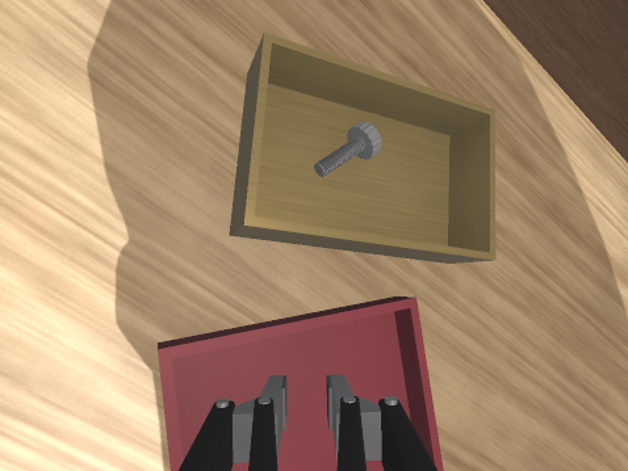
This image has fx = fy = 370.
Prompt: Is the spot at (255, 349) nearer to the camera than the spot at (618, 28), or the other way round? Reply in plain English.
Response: The spot at (255, 349) is the nearer one.

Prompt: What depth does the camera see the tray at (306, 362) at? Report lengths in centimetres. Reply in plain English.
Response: 18.0 cm, roughly.

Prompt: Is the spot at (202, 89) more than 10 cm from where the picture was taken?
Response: Yes.

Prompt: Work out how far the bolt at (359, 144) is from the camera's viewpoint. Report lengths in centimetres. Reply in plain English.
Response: Depth: 19.2 cm.

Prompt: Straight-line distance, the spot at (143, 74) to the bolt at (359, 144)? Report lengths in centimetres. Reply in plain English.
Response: Best guess: 10.8 cm.

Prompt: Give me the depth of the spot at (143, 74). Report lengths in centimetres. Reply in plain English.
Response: The spot at (143, 74) sits about 17.0 cm away.

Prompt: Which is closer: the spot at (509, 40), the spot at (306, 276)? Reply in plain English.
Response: Looks like the spot at (306, 276).

